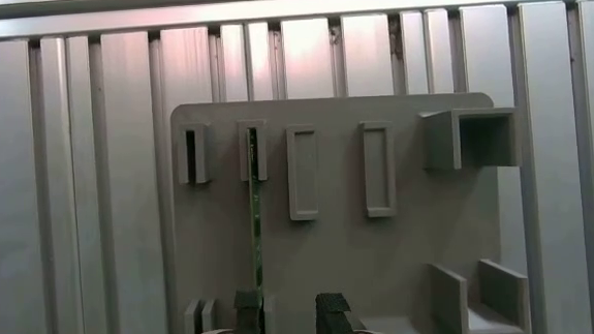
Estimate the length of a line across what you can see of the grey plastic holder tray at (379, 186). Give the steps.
Physical span ≈ 20.7 cm
Opposite edges: (175, 251), (499, 237)
Apparent span = √((499 - 175)² + (251 - 237)²) = 324 px
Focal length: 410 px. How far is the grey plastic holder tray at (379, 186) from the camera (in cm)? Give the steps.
Distance from the camera = focal length × physical span / apparent span = 410 × 20.7 / 324 = 26.2 cm
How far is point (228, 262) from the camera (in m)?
0.26
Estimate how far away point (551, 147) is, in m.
0.27
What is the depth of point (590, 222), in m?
0.27
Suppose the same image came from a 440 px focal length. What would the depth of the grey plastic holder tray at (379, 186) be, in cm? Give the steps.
Distance from the camera = focal length × physical span / apparent span = 440 × 20.7 / 324 = 28.1 cm
